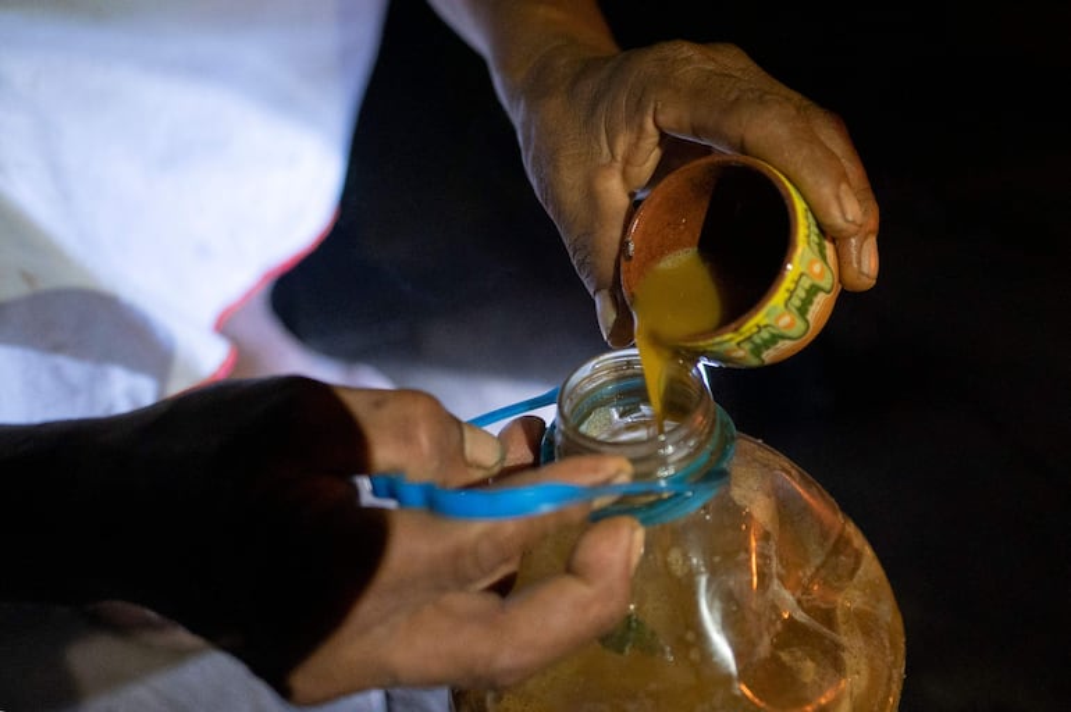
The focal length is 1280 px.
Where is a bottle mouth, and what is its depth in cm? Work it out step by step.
Pixel: (640, 435)
Opposite edges: (561, 388), (726, 474)
Span in pixels = sqrt((726 - 561)^2 + (474 - 388)^2) = 186 px
Real span: about 5.6 cm
Depth = focal length * real span / span in pixels = 1280 * 5.6 / 186 = 38.5 cm
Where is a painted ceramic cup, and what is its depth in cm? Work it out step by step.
Pixel: (740, 255)
Opposite edges: (668, 177), (812, 338)
Span in pixels = sqrt((812 - 668)^2 + (338 - 177)^2) = 216 px
Real span: about 6.7 cm
Depth = focal length * real span / span in pixels = 1280 * 6.7 / 216 = 39.7 cm
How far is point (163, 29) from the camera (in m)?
0.57
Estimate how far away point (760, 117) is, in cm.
41.0
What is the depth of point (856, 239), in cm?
39.9
